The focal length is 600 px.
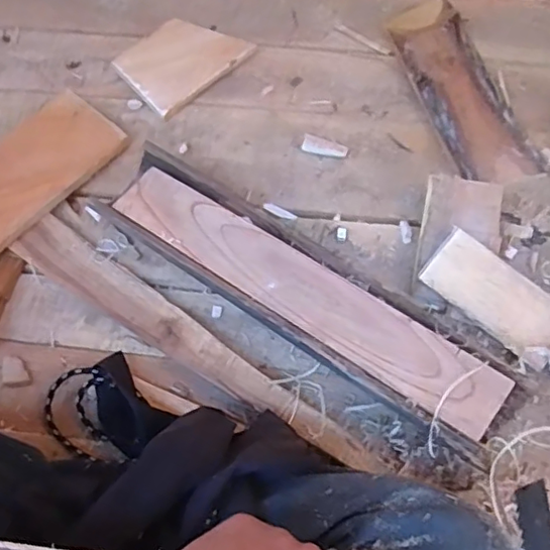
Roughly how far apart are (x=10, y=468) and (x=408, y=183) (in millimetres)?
477

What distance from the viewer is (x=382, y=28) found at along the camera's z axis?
727 millimetres

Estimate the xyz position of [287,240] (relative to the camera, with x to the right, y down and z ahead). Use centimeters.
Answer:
(1.0, -3.2, 56.9)

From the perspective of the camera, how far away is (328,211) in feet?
2.088

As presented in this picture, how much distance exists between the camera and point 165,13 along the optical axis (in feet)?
2.369

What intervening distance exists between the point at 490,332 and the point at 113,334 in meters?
0.360

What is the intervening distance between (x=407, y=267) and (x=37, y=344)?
1.235ft

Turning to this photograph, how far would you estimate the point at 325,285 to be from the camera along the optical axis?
1.788 ft

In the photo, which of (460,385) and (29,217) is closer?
(460,385)

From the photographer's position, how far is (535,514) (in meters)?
0.347

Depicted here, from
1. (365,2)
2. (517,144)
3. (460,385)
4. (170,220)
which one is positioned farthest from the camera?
(365,2)

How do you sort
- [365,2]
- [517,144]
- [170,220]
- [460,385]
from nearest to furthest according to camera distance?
1. [460,385]
2. [170,220]
3. [517,144]
4. [365,2]

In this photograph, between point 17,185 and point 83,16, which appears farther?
point 83,16

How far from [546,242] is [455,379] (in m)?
0.208

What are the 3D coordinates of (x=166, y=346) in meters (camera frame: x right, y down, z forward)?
(-0.104, 0.068, 0.556)

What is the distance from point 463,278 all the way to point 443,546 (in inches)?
11.27

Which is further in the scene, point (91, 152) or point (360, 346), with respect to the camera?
point (91, 152)

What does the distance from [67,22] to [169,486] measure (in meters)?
0.572

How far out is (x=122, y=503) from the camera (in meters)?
0.370

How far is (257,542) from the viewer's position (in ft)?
0.974

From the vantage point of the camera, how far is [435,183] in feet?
2.022

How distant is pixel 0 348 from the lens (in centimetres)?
56.1

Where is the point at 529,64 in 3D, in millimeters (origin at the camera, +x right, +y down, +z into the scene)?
(288, -241, 729)
